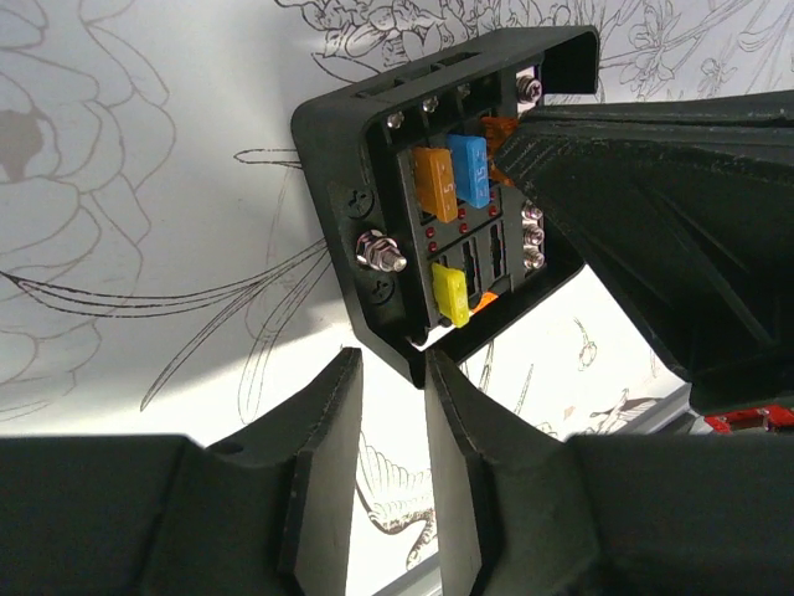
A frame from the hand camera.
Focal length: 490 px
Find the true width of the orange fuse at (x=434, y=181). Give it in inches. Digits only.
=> 0.4
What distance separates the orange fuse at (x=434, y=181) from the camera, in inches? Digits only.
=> 4.8
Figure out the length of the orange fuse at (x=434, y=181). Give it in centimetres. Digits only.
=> 1.9
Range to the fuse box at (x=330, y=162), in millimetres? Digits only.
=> 118
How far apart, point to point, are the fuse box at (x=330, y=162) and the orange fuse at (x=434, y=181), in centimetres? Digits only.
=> 2.6
